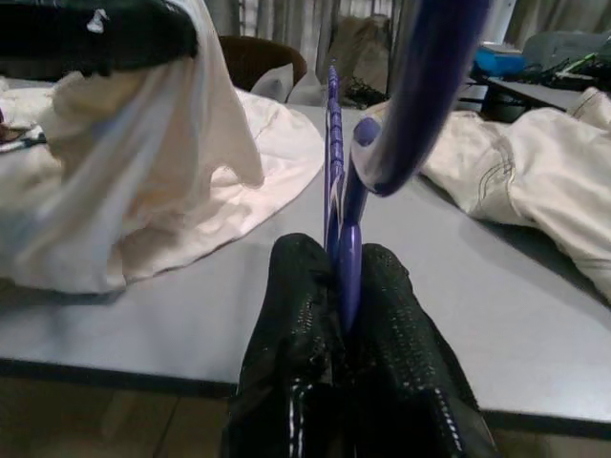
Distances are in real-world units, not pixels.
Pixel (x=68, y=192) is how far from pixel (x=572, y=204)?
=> Best guess: 38.5 cm.
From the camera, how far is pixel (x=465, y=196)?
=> 41.7 cm.
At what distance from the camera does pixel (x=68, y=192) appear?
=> I'd estimate 19.4 cm.
